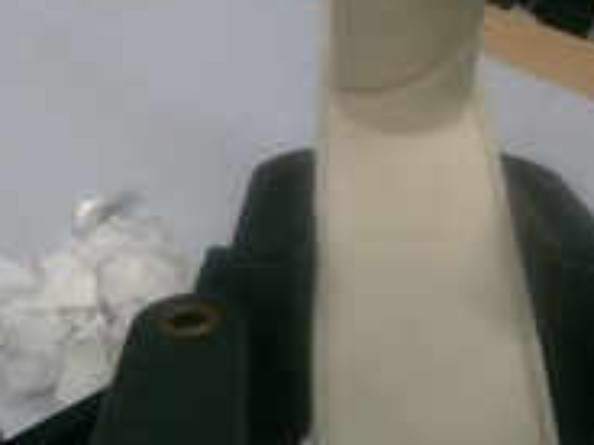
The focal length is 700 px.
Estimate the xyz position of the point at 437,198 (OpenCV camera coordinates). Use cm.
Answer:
(1.9, -0.3, 9.5)

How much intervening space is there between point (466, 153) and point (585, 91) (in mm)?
350

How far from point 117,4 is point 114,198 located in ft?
0.536

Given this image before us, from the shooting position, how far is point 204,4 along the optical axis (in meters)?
0.417

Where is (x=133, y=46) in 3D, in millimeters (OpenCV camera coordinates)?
(-87, -95, 381)

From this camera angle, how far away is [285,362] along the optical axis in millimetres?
81

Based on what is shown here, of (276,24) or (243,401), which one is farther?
(276,24)

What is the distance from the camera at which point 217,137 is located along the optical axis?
1.097ft

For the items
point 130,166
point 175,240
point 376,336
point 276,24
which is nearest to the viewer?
point 376,336

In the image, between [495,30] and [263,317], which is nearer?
[263,317]

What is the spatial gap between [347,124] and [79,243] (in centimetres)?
19.4

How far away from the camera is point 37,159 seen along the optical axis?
0.315m

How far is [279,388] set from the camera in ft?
0.267

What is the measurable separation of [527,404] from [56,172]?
27.1cm

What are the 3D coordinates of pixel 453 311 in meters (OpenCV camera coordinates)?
(0.019, 0.011, 0.084)

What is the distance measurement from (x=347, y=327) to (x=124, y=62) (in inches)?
12.45

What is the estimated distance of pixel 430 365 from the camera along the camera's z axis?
3.14 inches

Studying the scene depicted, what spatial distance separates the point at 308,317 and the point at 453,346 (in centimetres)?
1.7

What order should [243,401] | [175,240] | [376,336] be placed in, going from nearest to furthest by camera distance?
[243,401], [376,336], [175,240]

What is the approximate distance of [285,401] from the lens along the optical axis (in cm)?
8.1

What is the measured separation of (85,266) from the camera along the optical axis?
10.06 inches

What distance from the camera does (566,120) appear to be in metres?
0.363
